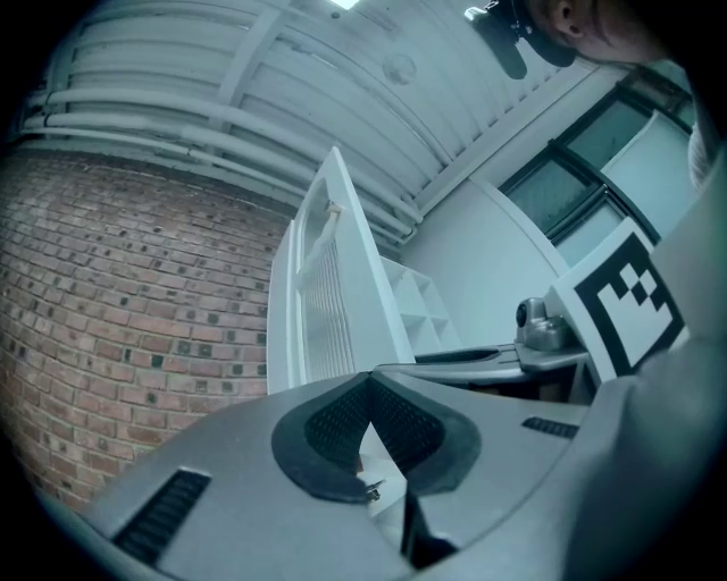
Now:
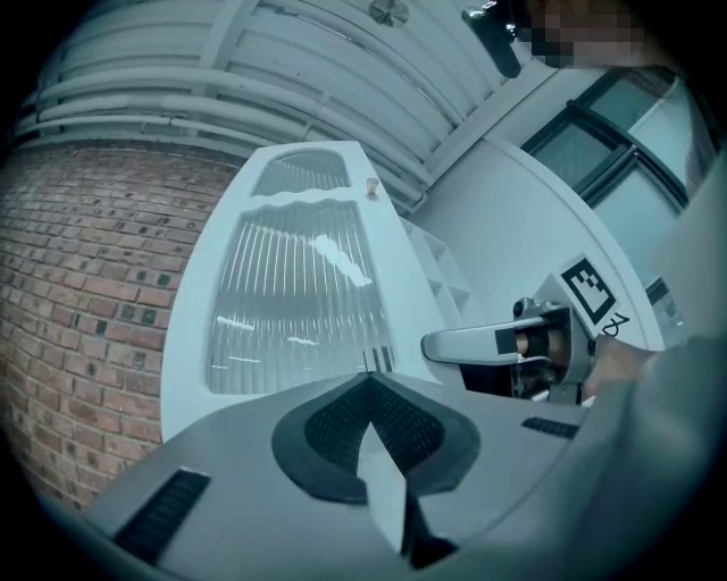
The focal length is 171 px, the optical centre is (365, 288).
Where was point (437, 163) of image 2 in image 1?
[426, 201]
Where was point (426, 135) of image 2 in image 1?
[418, 174]
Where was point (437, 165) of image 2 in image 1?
[426, 202]
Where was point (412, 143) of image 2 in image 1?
[406, 181]
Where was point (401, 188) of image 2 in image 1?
[393, 223]
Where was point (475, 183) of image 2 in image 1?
[458, 221]
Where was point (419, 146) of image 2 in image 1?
[412, 185]
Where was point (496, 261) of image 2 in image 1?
[472, 290]
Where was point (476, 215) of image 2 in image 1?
[457, 249]
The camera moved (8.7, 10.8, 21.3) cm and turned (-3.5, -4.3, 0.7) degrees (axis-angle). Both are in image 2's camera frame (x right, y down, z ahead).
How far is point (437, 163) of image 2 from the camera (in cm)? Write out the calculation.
Match in image 1: (426, 201)
Lens distortion: too large to triangulate
Depth by eye: about 122.8 cm
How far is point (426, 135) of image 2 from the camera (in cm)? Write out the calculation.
Match in image 1: (418, 174)
Lens distortion: too large to triangulate
Depth by eye: about 114.0 cm
